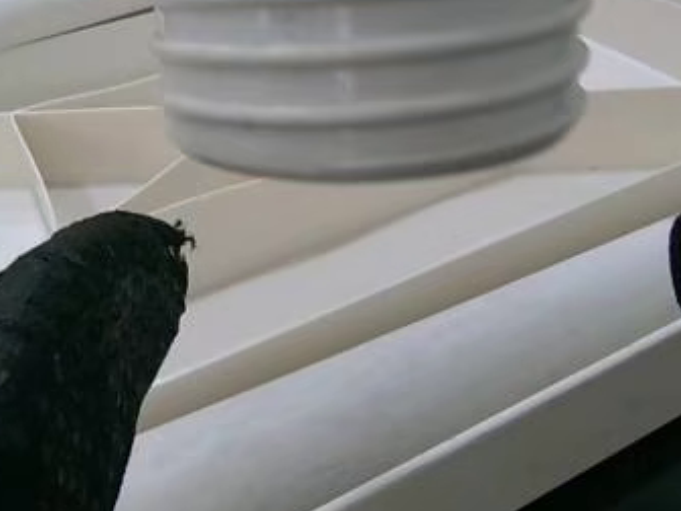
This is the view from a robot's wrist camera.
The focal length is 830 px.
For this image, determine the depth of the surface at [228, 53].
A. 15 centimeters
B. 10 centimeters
B. 10 centimeters

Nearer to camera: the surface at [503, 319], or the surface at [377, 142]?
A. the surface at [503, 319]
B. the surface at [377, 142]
B. the surface at [377, 142]

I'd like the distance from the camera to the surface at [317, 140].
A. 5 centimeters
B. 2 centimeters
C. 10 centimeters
C. 10 centimeters

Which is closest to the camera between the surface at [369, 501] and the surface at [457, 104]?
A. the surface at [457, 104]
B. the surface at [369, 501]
A. the surface at [457, 104]

